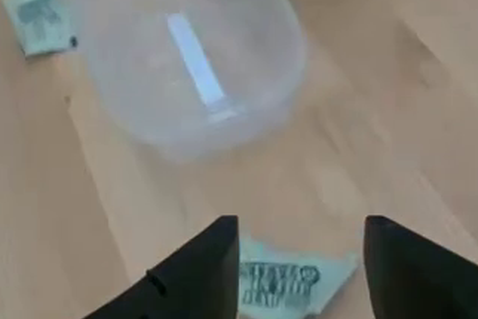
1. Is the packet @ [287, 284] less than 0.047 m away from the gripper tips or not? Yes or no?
no
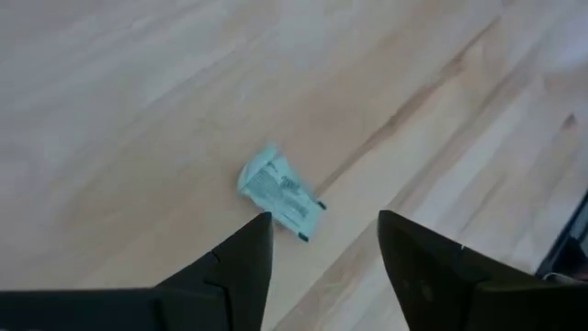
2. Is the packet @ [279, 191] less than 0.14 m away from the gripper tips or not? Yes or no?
yes
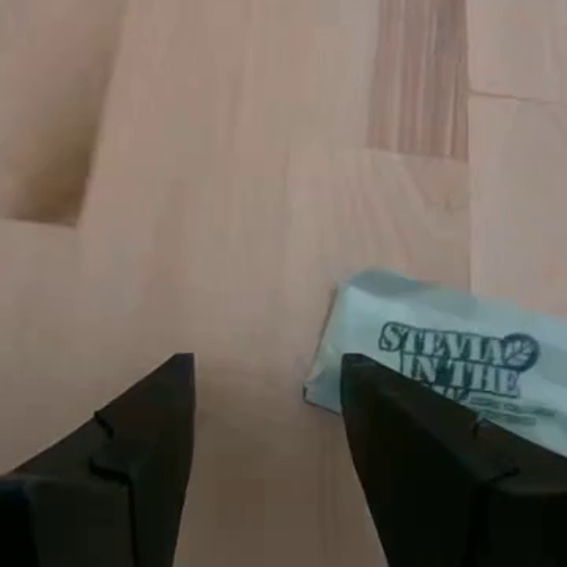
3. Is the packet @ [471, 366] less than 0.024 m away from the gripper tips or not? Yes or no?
no
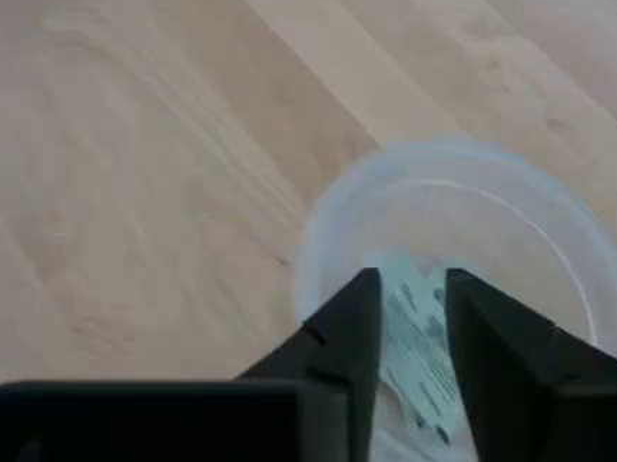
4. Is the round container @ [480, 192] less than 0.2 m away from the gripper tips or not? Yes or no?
yes
